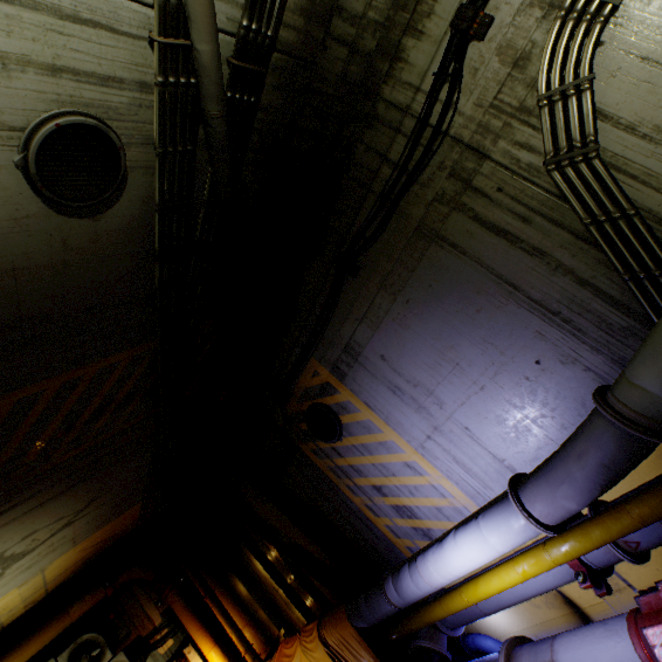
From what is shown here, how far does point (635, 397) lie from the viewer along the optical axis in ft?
10.2

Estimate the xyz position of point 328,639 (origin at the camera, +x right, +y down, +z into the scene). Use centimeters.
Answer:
(-7, 573, 695)

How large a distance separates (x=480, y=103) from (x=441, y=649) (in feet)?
24.2

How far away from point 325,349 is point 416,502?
298cm

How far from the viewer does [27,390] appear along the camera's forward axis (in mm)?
4269

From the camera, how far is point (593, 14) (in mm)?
3359

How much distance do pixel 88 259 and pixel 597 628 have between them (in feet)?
22.4

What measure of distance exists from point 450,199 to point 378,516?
5593mm

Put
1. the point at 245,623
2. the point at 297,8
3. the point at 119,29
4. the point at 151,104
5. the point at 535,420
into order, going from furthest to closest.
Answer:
the point at 245,623
the point at 535,420
the point at 297,8
the point at 151,104
the point at 119,29

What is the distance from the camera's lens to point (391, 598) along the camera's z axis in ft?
18.3

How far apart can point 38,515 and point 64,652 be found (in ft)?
14.1

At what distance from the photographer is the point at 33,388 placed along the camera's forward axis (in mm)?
4325

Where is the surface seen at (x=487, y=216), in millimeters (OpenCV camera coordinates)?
(1781, -1308, 4389)

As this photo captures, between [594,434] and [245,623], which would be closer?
[594,434]

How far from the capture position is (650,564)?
4586 mm

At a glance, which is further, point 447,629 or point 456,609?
point 447,629

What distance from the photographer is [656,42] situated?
327cm

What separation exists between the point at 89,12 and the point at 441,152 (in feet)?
11.6

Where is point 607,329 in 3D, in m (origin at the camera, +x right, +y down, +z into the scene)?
(2.90, -0.02, 4.09)

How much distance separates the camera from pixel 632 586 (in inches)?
189

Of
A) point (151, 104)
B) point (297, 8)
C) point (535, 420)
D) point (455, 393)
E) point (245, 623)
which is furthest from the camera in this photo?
point (245, 623)

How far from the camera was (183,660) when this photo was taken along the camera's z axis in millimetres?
8782

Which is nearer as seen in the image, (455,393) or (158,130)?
(158,130)
